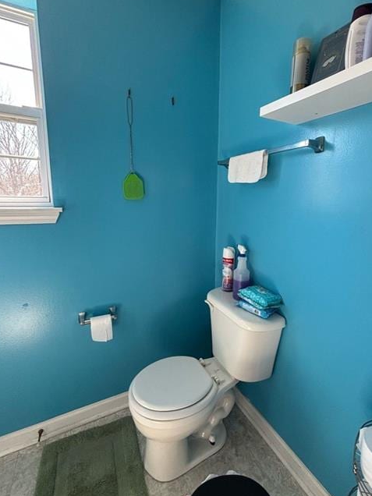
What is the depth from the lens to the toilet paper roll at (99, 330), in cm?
136.0
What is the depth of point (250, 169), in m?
1.226
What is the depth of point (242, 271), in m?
1.385
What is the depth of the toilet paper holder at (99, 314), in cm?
137.0
